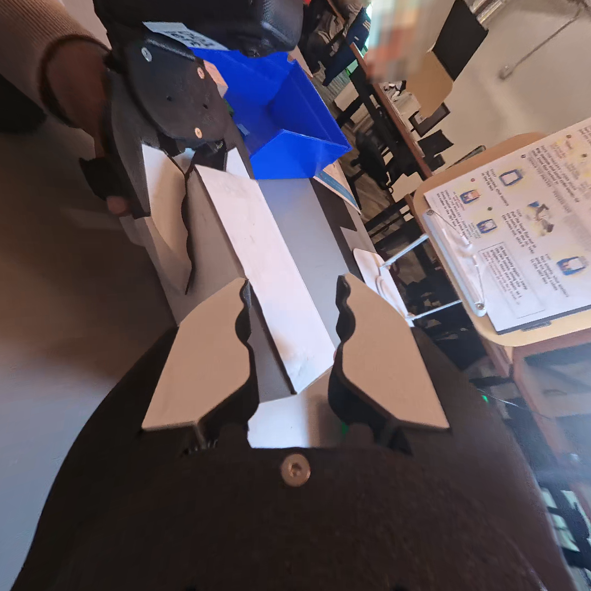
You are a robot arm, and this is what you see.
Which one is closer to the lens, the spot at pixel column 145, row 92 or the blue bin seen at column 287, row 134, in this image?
spot at pixel column 145, row 92
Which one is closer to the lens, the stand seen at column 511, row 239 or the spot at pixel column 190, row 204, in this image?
spot at pixel column 190, row 204
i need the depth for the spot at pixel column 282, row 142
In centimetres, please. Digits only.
32.0
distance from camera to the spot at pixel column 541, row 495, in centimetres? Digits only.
164.8
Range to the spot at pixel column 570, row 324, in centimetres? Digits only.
37.8
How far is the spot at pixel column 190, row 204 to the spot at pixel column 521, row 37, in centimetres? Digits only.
576.1
